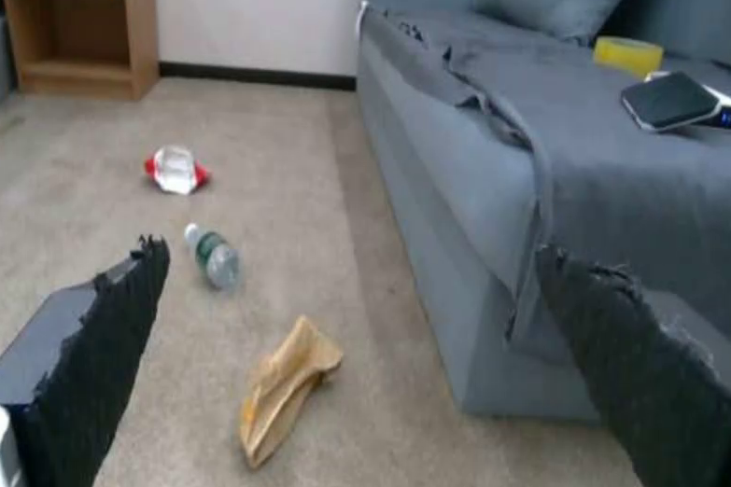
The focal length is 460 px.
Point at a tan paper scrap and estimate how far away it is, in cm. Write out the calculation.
Pixel: (284, 387)
Edge pixels: (241, 443), (323, 333)
Apparent size = √((323 - 241)² + (443 - 333)²) = 137 px
Physical size ≈ 17.9 cm
Depth = focal length × physical size / apparent size = 460 × 17.9 / 137 = 60.1 cm
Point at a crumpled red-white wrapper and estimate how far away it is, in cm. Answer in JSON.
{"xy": [175, 170], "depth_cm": 110.6}
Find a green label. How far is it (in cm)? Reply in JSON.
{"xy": [214, 256], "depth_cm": 80.2}
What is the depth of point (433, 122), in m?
0.726
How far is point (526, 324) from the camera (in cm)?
50.5
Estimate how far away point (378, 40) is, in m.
1.247
